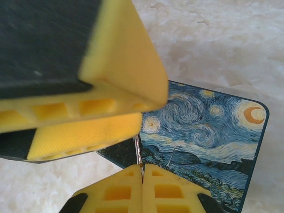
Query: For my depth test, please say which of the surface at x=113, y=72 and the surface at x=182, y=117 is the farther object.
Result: surface at x=182, y=117
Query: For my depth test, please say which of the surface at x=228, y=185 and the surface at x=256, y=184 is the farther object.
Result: surface at x=256, y=184
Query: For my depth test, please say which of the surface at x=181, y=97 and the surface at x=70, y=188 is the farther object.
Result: surface at x=70, y=188
